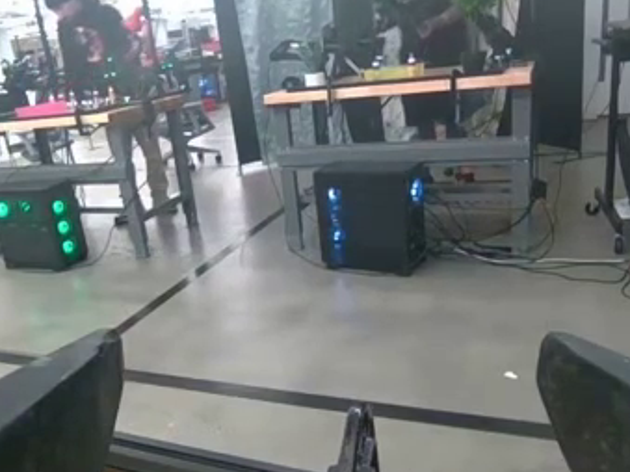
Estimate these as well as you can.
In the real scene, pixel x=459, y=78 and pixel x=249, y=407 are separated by 4.9 feet, point to point.
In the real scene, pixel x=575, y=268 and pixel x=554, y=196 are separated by 3.7 feet, point to point.
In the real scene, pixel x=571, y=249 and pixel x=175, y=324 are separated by 6.0 feet, point to point.
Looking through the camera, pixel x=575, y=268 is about 8.8 feet away.
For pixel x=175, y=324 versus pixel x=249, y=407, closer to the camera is pixel x=249, y=407.
